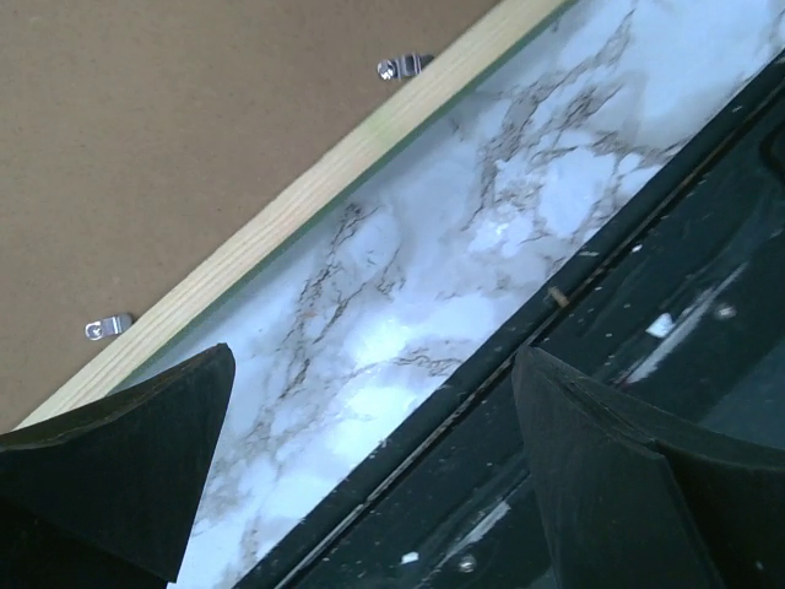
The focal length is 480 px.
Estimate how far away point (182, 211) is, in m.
0.27
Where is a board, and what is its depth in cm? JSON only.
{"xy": [164, 122], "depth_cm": 25.8}
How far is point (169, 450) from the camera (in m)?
0.10
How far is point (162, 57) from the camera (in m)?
0.25
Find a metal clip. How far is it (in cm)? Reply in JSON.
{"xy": [99, 331], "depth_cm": 27.6}
